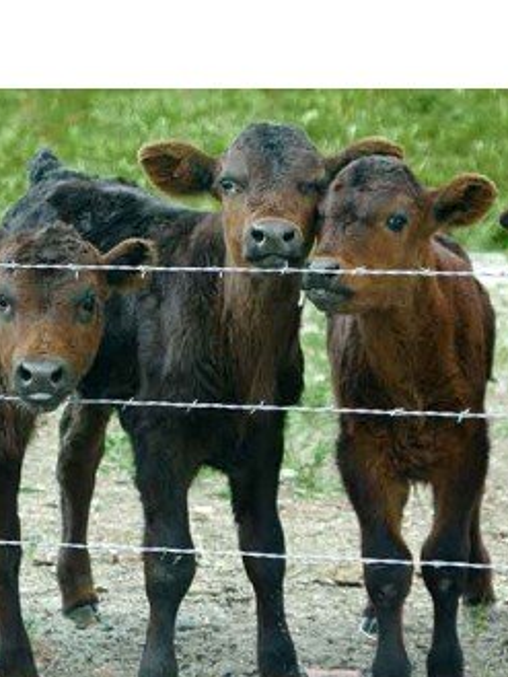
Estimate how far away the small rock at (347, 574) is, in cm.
958.6
